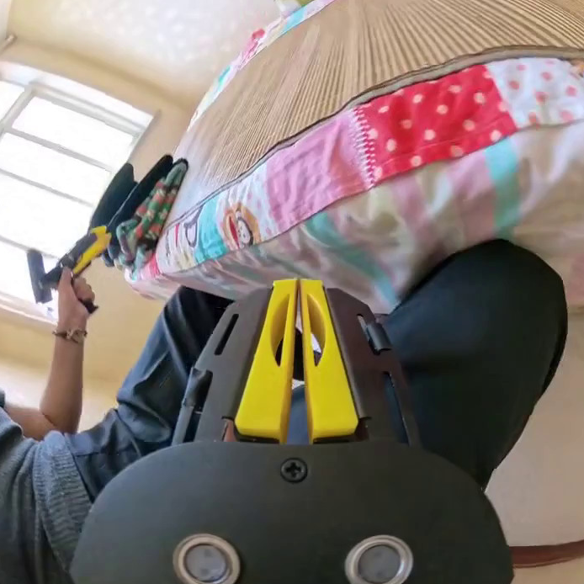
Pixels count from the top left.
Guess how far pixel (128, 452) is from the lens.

0.271 metres or so.

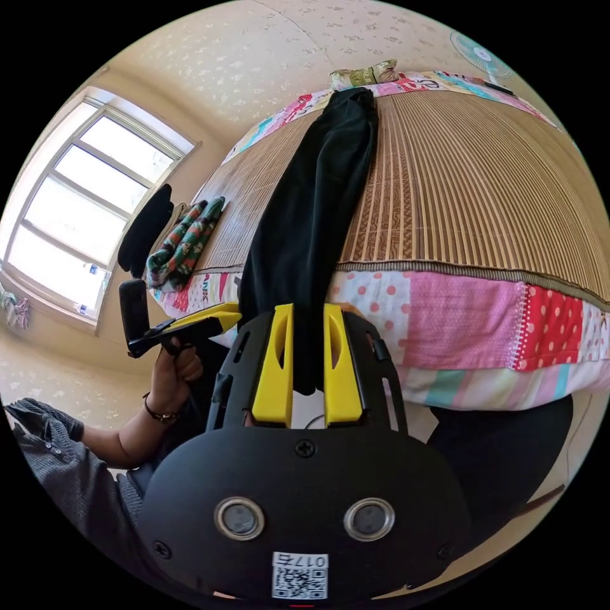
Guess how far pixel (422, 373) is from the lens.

0.172 metres or so.

